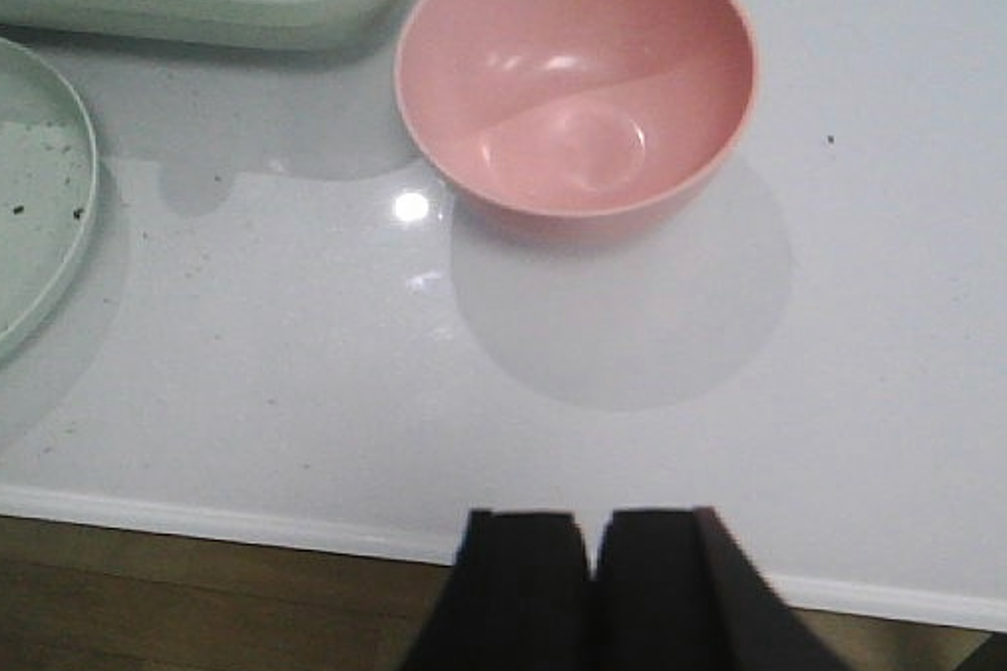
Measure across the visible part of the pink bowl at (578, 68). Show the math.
Actual size ≈ 13.2 cm
Edge pixels: (397, 74), (755, 74)
Size in the image = 755 - 397 = 358 px
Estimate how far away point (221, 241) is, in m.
0.396
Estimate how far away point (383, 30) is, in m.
0.447
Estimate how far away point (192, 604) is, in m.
1.129
